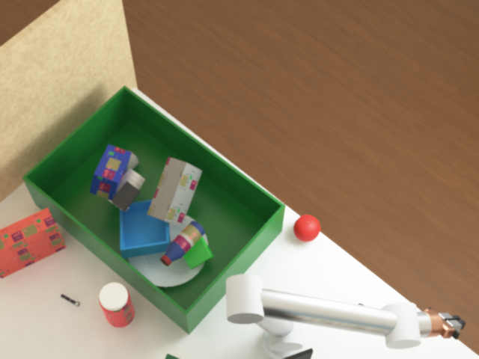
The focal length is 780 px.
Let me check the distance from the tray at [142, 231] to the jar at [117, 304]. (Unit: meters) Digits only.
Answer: 0.27
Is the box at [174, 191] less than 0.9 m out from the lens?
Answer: no
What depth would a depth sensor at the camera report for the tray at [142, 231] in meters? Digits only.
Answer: 2.18
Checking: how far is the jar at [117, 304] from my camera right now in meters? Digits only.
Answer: 1.97
